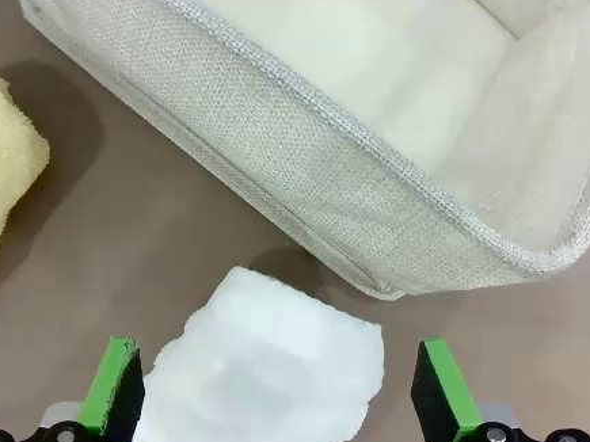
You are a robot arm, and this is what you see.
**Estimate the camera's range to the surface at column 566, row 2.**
I'd estimate 9.7 in.

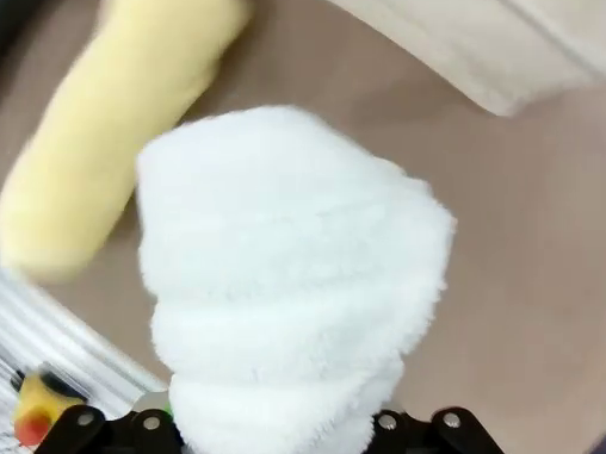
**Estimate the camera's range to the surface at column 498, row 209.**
I'd estimate 11.8 in.

